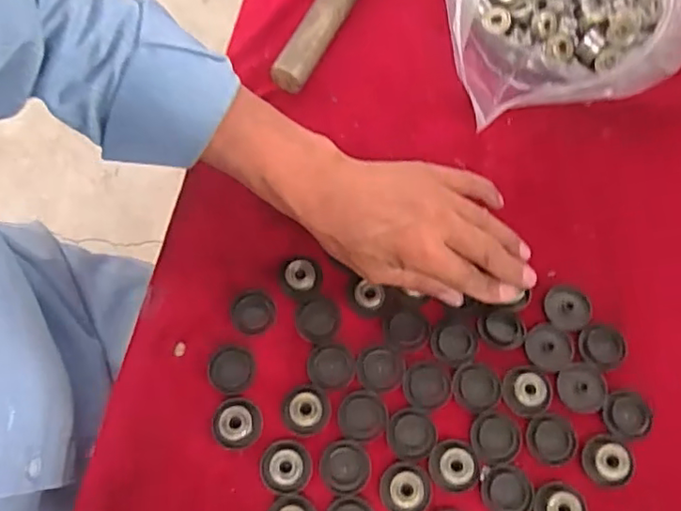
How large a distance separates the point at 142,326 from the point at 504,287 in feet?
0.846

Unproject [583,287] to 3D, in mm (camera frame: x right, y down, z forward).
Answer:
(181, 24, 442)

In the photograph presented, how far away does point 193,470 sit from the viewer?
0.390 meters

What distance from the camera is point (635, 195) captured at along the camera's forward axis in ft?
1.506

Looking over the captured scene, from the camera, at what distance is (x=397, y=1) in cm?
55.4

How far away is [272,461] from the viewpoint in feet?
1.264

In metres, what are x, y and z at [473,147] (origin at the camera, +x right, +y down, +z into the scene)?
(0.107, -0.087, 0.480)

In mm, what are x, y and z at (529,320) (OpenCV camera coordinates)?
(136, 47, 429)

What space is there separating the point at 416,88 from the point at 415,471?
0.306m

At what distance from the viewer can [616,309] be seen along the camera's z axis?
1.432ft

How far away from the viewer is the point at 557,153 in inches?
18.65

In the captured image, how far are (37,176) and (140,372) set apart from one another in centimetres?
104.7

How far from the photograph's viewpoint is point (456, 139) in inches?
19.06

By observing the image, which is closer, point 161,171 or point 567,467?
point 567,467

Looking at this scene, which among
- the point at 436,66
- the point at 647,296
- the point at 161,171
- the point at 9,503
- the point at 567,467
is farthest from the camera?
the point at 161,171

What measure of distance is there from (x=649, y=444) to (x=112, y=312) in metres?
0.428

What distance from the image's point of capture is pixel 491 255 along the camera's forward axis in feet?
1.313

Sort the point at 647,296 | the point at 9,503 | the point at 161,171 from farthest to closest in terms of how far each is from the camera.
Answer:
the point at 161,171 → the point at 647,296 → the point at 9,503

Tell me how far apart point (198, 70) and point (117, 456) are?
255 mm

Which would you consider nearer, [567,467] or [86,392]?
[567,467]

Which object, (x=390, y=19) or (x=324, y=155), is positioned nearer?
(x=324, y=155)

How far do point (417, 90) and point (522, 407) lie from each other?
27.0 centimetres

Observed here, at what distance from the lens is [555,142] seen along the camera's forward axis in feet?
1.563
